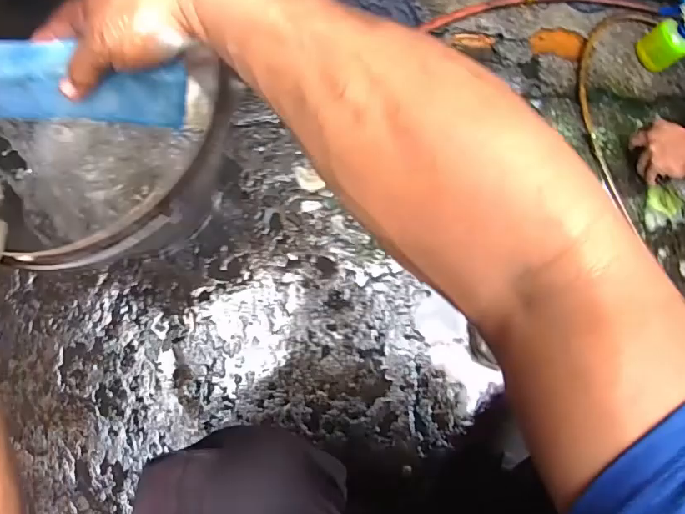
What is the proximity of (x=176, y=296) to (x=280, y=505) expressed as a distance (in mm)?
421

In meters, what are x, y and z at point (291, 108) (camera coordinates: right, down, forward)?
(-0.023, -0.072, 0.240)

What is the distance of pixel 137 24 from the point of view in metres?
0.235

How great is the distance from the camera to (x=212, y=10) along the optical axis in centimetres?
23.7

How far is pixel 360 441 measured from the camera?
701mm

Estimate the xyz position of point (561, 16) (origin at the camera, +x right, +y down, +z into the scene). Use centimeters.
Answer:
(43.8, -45.0, 84.2)

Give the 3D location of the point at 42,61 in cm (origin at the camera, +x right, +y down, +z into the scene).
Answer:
(-19.1, -13.3, 27.9)

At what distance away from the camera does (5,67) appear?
27.5cm

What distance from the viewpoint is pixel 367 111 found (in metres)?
0.211

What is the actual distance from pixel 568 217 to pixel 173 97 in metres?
0.245

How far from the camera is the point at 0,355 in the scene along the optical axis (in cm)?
65.4

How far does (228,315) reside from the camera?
699mm

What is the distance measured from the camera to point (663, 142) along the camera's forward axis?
2.215 feet

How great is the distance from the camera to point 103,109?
0.305 meters
